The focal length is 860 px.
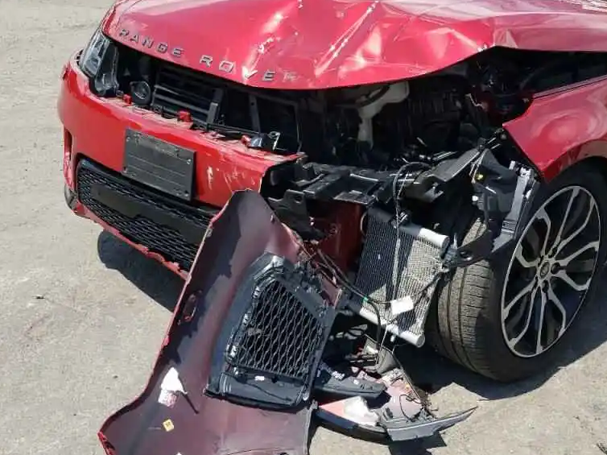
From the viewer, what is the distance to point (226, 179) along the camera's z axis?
111 inches

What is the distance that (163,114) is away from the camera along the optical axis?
3184 millimetres

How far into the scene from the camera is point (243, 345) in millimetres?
2650

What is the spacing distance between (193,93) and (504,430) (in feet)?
5.42

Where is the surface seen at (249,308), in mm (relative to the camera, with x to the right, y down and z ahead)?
(-165, 250, 2666)

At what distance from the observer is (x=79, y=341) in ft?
11.2

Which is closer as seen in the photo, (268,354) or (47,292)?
(268,354)

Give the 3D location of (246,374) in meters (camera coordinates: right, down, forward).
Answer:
(-0.17, 0.46, 2.66)

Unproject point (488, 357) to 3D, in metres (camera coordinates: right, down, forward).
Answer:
(0.66, 0.46, 3.04)

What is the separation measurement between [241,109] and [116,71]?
0.69 m

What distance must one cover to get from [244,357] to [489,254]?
33.2 inches

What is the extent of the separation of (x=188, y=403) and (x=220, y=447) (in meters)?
0.16

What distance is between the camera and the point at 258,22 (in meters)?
2.95

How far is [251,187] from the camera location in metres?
2.75

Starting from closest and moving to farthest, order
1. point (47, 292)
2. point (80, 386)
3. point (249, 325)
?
1. point (249, 325)
2. point (80, 386)
3. point (47, 292)

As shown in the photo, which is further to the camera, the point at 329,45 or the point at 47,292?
the point at 47,292

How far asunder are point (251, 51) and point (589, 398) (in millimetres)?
1840

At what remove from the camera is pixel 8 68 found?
7265mm

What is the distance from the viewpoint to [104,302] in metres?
3.69

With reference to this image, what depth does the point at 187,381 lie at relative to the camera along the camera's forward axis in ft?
8.70

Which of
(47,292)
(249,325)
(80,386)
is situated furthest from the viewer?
(47,292)

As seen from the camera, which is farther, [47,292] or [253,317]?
[47,292]

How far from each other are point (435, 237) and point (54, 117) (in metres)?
4.07
